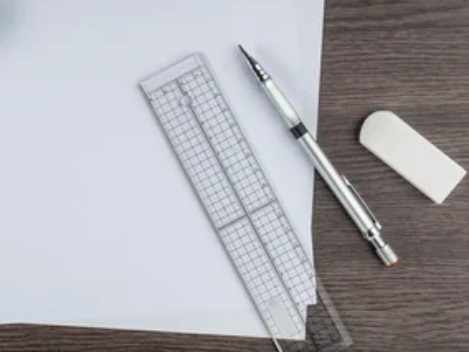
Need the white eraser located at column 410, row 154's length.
65 mm
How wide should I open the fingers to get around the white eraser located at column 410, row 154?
26 mm
